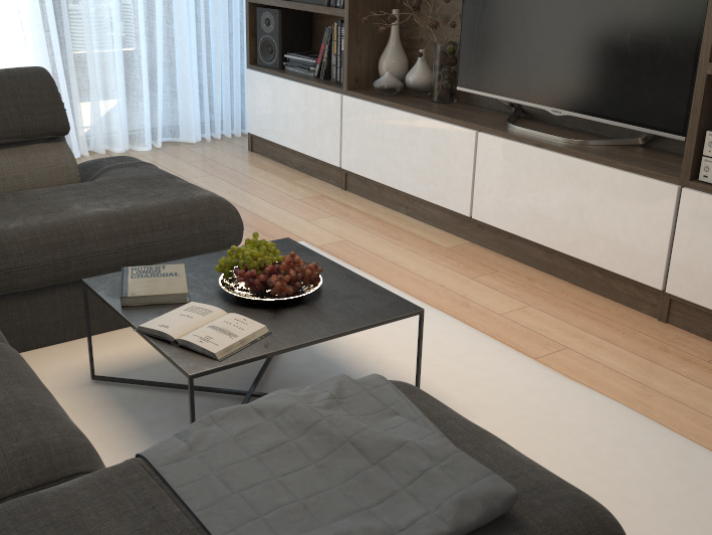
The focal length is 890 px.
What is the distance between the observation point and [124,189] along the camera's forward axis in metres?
3.19

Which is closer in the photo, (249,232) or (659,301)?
(659,301)

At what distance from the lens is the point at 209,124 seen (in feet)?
18.4

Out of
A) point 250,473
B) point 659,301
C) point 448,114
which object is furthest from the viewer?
point 448,114

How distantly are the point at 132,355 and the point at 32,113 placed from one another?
44.0 inches

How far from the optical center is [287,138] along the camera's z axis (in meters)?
5.05

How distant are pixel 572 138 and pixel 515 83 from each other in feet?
1.29

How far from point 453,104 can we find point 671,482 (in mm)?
2398

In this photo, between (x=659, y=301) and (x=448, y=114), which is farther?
(x=448, y=114)

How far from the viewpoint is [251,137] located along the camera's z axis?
5.44m

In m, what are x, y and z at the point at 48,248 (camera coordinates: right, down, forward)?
(-0.96, -0.06, 2.77)

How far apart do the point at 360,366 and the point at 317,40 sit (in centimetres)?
291

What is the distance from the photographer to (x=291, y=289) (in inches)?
95.3

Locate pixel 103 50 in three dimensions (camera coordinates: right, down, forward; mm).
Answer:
(-1442, -1238, 5074)

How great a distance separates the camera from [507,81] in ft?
12.7

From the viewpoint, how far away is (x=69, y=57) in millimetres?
4958

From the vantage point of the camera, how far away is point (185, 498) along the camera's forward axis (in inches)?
57.5

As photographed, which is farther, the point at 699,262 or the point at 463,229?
the point at 463,229

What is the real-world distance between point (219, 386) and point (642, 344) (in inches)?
56.6

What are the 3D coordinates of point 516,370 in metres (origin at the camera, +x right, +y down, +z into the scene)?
(0.51, 0.32, 2.82)

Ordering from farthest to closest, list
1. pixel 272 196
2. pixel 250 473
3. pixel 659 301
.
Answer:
pixel 272 196, pixel 659 301, pixel 250 473

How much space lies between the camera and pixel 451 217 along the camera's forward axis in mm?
4073

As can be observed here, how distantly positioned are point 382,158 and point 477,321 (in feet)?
4.64
